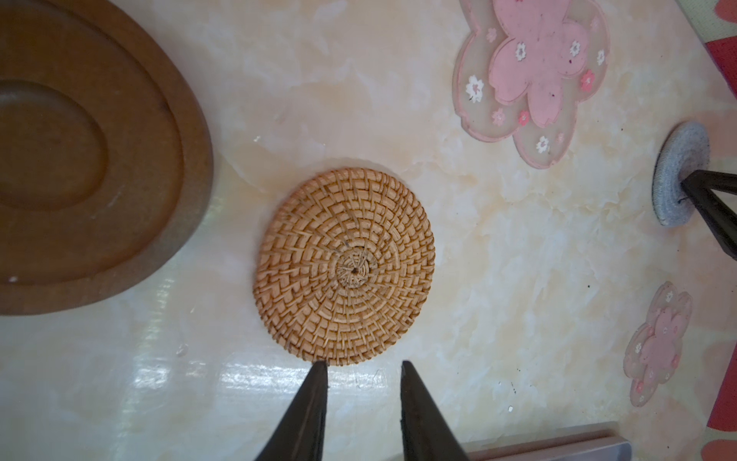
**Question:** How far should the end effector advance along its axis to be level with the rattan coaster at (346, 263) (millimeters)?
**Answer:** 59mm

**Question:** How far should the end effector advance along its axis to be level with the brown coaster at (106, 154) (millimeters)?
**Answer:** 39mm

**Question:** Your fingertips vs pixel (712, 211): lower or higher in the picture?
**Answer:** lower

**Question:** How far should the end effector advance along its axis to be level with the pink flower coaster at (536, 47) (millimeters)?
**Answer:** 146mm

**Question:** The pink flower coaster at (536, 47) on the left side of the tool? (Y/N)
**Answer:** N

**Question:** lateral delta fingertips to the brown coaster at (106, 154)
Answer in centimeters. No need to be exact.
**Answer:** 10cm left

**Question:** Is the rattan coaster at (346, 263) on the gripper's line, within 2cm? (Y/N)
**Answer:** Y

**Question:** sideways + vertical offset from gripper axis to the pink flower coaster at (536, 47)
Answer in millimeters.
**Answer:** 122mm right; 111mm up

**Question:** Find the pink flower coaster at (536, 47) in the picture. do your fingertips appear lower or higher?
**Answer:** lower

